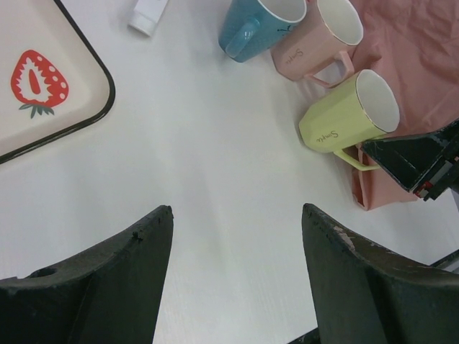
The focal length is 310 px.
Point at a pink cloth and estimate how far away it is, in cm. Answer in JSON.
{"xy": [442, 46], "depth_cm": 43.5}
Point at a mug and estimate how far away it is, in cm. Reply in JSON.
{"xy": [353, 115], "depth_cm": 36.1}
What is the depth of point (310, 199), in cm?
43.3
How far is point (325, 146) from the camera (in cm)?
42.1
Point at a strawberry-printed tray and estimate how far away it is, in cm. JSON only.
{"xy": [22, 86], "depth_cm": 28.4}
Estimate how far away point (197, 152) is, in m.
0.36
